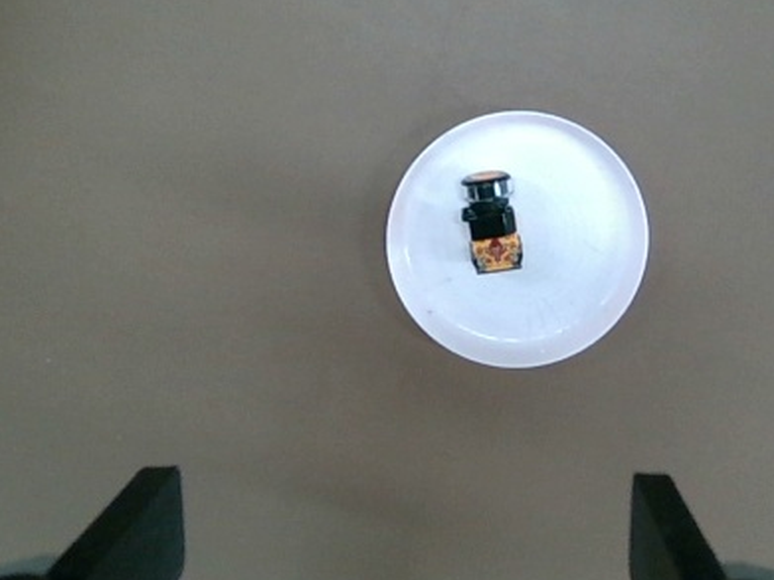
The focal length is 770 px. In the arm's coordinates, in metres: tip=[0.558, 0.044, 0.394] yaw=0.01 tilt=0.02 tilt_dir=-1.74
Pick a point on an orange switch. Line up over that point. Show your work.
Orange switch: pixel (491, 218)
Where the gripper would land: (446, 220)
Offset right in the image ≈ 0.032 m
Offset up in the image ≈ 0.005 m
Image right, in the arm's axes = (cos(yaw), sin(yaw)) = (cos(0.01), sin(0.01)) = (1.000, 0.010)
Image up, in the arm's axes = (-sin(yaw), cos(yaw)) = (-0.010, 1.000)
Move = offset right × image right + offset up × image up = 0.032 × (1.000, 0.010) + 0.005 × (-0.010, 1.000) = (0.032, 0.005) m
Target = tip + move = (0.558, 0.044) + (0.032, 0.005) = (0.590, 0.049) m
Length of the move = √(0.032² + 0.005²) = 0.032 m
Lined up before moving (within 0.02 m)? 0.032 ≥ 0.02, so no
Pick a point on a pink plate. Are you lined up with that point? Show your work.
Pink plate: pixel (588, 309)
Where the gripper would land: (446, 220)
Offset right in the image ≈ 0.103 m
Offset up in the image ≈ -0.068 m
Image right, in the arm's axes = (cos(yaw), sin(yaw)) = (cos(0.01), sin(0.01)) = (1.000, 0.010)
Image up, in the arm's axes = (-sin(yaw), cos(yaw)) = (-0.010, 1.000)
Move = offset right × image right + offset up × image up = 0.103 × (1.000, 0.010) + (-0.068) × (-0.010, 1.000) = (0.104, -0.067) m
Target = tip + move = (0.558, 0.044) + (0.104, -0.067) = (0.662, -0.023) m
Length of the move = √(0.104² + (-0.067)²) = 0.124 m
Lined up (within 0.02 m)? 0.124 ≥ 0.02, so no
